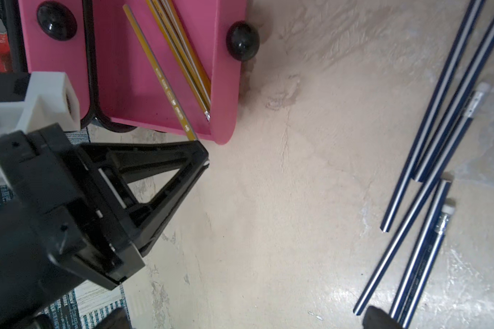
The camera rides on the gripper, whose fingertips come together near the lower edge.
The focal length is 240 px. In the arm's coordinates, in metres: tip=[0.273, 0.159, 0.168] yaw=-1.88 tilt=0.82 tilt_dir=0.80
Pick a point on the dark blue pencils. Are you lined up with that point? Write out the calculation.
Dark blue pencils: pixel (430, 166)
Going straight down, the gripper lands at: (377, 231)
Gap right in the image ~ 0.032 m
Gap up in the image ~ 0.053 m
Image right, in the arm's axes = (cos(yaw), sin(yaw)) = (cos(-1.88), sin(-1.88)) = (-0.304, -0.953)
Image up, in the arm's axes = (-sin(yaw), cos(yaw)) = (0.953, -0.304)
Move = gap right * image right + gap up * image up = 0.032 * (-0.304, -0.953) + 0.053 * (0.953, -0.304) = (0.041, -0.047) m
New position = tip + move = (0.273, 0.159) + (0.041, -0.047) = (0.314, 0.112) m
Length of the move = sqrt(0.041**2 + (-0.047)**2) = 0.062 m
Lined up (within 0.02 m)? 0.062 >= 0.02, so no
